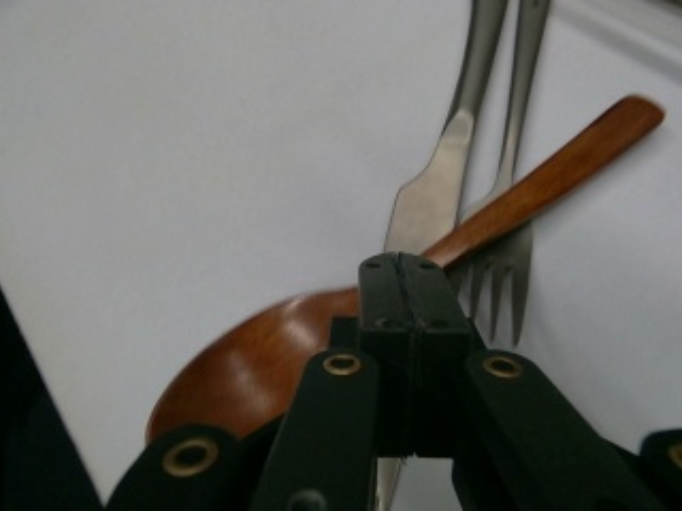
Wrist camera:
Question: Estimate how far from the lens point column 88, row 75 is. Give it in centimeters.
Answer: 21.6 cm

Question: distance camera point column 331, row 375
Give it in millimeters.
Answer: 66 mm

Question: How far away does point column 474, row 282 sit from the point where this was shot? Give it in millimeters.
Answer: 140 mm

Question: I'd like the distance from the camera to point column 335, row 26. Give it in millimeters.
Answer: 205 mm

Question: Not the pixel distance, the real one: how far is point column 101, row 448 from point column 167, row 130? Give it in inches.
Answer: 4.8 in

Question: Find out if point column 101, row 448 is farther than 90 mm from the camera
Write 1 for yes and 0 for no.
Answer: 1

